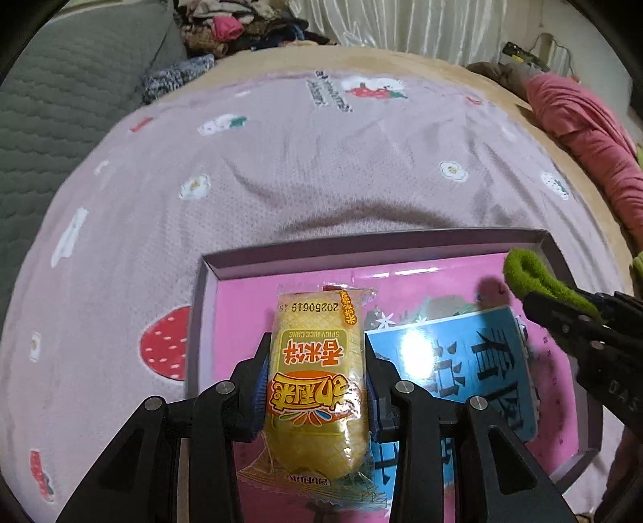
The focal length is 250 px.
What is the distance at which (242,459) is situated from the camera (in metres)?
0.114

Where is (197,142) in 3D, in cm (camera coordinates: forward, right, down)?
(26.4, -15.8, -17.5)

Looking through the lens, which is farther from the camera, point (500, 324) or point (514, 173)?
point (514, 173)

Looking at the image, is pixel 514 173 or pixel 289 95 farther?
pixel 289 95

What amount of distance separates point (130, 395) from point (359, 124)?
0.366 meters

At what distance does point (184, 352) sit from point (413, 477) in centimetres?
15.7

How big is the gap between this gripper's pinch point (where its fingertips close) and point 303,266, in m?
0.057

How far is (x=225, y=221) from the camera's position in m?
0.195

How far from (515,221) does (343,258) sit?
0.191 m

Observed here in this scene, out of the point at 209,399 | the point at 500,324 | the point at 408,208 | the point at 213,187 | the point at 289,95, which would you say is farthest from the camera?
the point at 289,95

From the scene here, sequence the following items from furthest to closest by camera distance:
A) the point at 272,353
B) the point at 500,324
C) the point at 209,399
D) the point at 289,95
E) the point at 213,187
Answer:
the point at 289,95
the point at 213,187
the point at 500,324
the point at 272,353
the point at 209,399

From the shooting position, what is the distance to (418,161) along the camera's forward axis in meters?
0.230

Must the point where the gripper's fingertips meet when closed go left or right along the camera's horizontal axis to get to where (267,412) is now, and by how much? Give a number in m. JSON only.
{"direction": "left", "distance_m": 0.018}

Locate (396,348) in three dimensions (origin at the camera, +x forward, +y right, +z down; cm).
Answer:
(14.7, 5.0, 4.6)

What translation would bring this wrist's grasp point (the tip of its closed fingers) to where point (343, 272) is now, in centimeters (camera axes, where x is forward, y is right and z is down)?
(4.3, 1.8, -3.7)

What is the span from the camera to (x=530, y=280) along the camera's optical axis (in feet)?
0.389

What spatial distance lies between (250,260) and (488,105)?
0.656 m

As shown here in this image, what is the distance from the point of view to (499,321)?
0.496 feet

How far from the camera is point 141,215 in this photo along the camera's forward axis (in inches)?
8.08

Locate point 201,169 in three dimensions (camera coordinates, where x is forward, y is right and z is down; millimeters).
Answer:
(231, -127, -116)

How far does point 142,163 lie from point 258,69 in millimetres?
542

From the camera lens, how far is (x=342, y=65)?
1.709ft

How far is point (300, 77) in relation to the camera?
0.404 meters

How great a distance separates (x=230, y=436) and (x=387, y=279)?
14.0cm

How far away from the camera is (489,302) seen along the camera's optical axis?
15.9cm

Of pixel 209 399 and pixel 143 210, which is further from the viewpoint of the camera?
pixel 143 210

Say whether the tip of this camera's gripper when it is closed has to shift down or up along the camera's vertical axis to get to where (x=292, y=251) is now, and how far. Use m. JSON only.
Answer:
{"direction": "up", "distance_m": 0.051}
